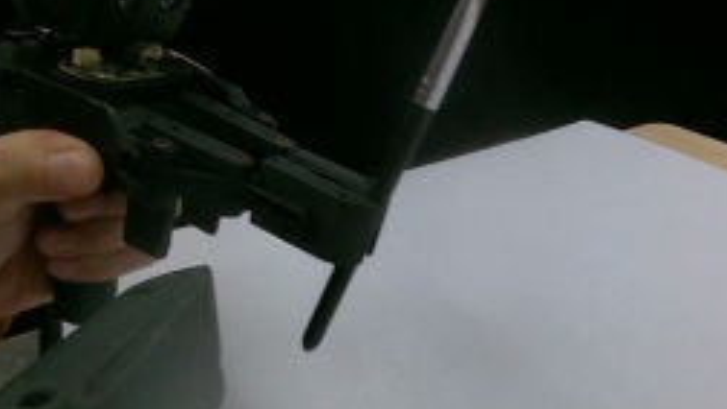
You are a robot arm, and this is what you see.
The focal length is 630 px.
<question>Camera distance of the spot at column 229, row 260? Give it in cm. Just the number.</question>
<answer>46.3</answer>
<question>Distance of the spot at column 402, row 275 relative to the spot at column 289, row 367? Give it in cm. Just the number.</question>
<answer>10.5</answer>
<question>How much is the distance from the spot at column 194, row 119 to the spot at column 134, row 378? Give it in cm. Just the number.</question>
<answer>17.7</answer>
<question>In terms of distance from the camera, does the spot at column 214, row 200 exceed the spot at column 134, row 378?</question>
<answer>yes</answer>
